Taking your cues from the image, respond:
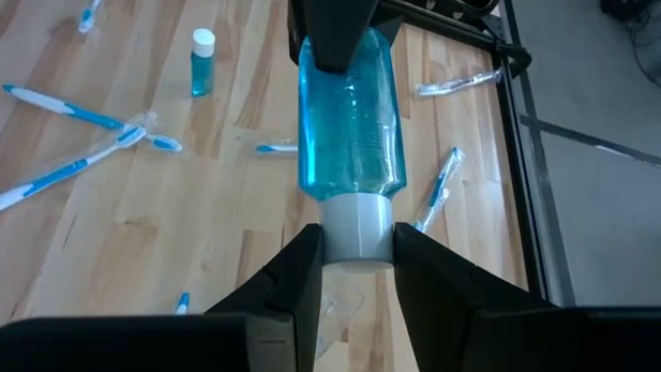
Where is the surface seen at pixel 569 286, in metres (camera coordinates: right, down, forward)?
(1.139, 0.480, 1.657)

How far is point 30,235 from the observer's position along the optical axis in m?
0.328

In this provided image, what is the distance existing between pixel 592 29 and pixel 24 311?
3.503m

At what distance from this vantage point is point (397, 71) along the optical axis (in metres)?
0.566

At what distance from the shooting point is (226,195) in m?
0.404

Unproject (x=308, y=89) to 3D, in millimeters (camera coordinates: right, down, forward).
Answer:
(-8, -33, 120)

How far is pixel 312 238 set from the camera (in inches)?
3.66

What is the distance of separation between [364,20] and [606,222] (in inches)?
92.31

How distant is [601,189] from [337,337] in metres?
2.229

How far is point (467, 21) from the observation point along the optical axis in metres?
0.653

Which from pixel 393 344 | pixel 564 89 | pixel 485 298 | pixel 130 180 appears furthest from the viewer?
pixel 564 89

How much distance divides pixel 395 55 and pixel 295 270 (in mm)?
568

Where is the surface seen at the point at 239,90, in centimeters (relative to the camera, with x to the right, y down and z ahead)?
(-12.0, -12.6, 45.9)

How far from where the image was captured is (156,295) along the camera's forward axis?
0.346 meters

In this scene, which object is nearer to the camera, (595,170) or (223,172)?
(223,172)

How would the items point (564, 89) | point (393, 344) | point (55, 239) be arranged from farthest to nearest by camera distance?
point (564, 89) > point (393, 344) > point (55, 239)

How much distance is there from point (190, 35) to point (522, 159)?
0.533 m

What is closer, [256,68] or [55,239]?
[55,239]

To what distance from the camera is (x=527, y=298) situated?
6.2 cm

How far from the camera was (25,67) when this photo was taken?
0.380m

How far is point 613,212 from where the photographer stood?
1950 millimetres

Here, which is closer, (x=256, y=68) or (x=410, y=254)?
(x=410, y=254)

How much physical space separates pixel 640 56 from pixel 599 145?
1236 millimetres
